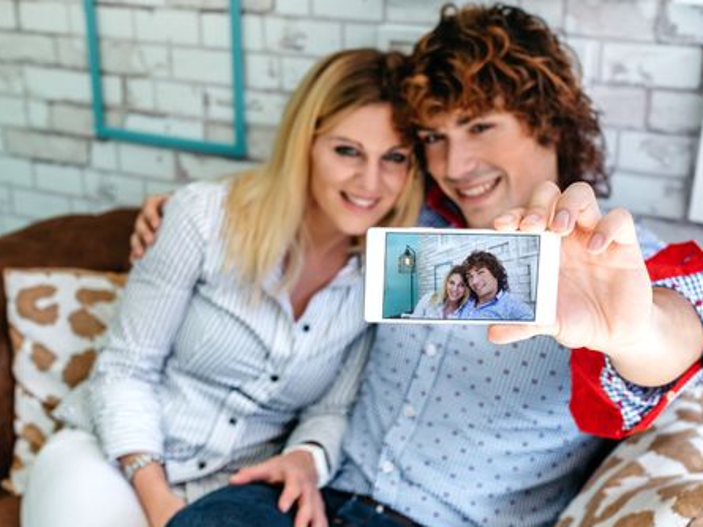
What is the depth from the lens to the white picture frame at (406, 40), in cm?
195.9
